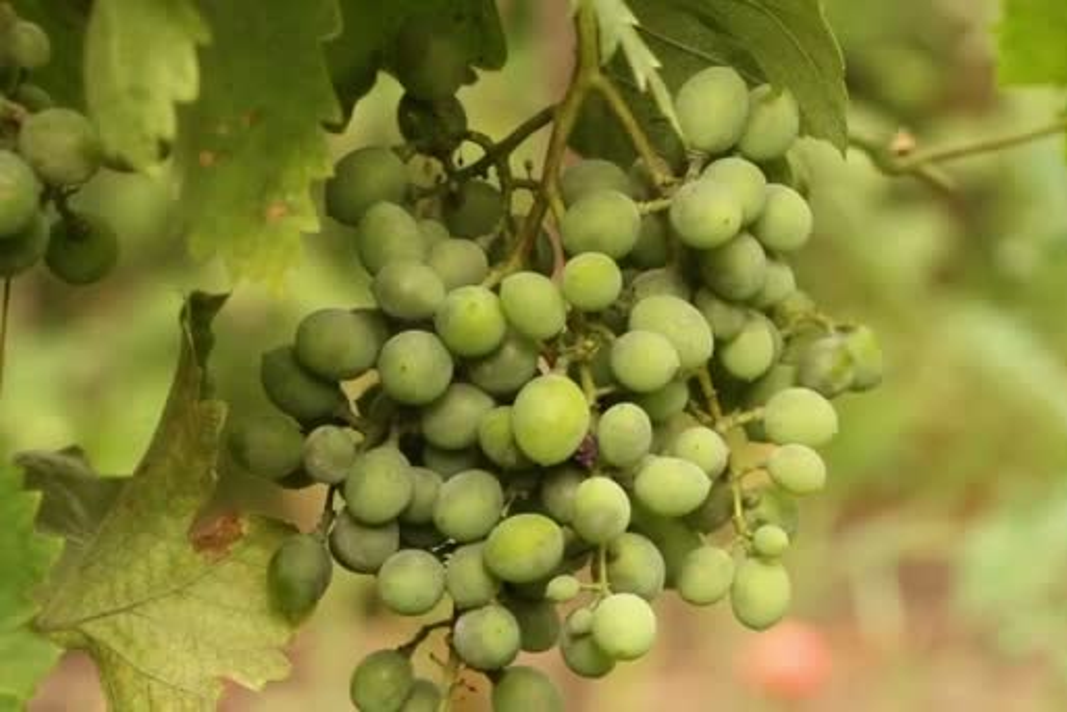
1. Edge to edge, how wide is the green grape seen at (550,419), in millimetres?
15 mm
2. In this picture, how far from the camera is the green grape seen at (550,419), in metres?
0.596 m
